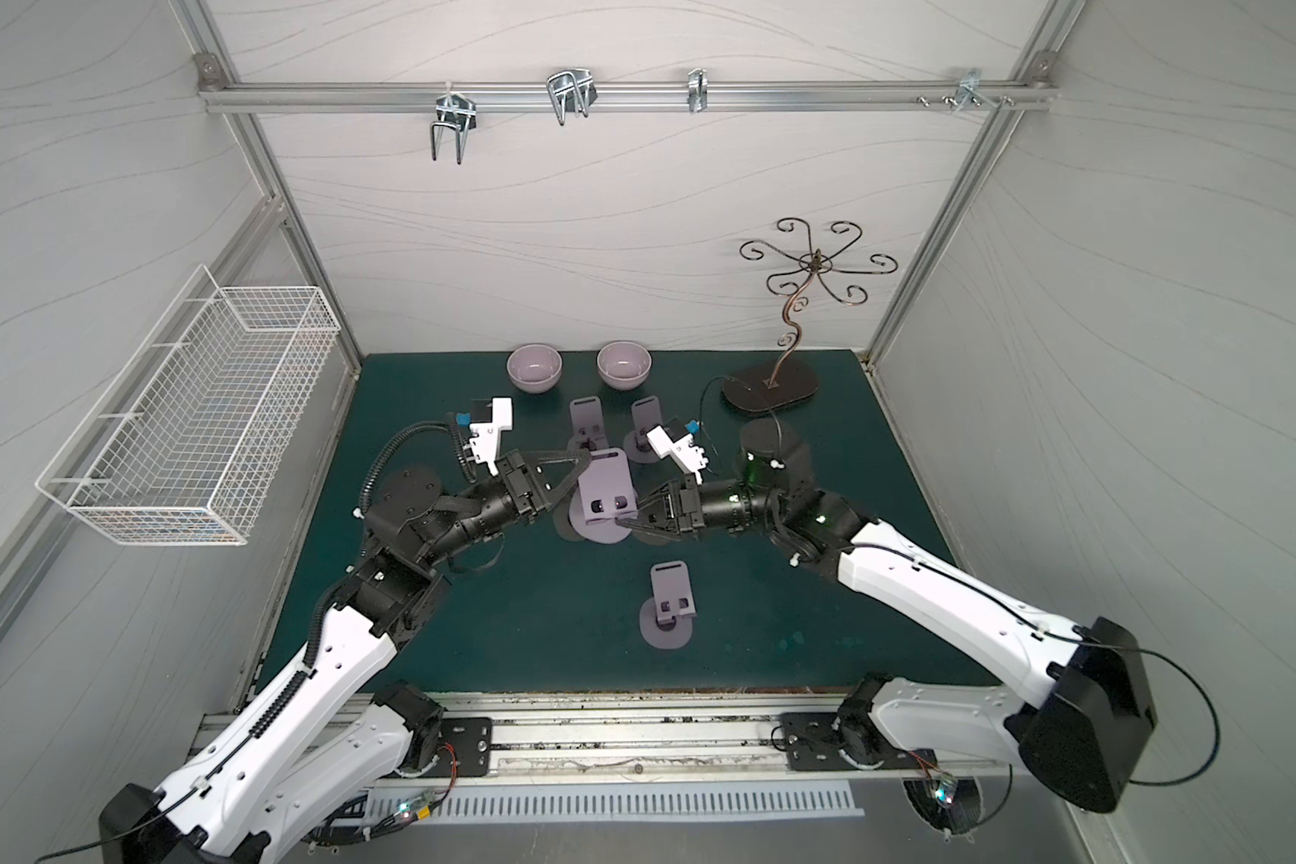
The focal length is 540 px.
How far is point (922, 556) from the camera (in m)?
0.515
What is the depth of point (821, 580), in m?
0.572
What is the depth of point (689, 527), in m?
0.599
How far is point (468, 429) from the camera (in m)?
0.599
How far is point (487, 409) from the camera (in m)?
0.604
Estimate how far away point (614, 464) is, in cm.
61.9
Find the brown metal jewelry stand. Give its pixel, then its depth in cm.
(759, 388), 116.5 cm
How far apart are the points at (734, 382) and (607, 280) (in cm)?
35.0
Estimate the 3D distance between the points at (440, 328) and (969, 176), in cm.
105.0
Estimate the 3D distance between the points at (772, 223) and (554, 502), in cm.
73.6
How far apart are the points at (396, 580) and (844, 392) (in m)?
1.006
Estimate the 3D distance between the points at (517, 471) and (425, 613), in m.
0.159
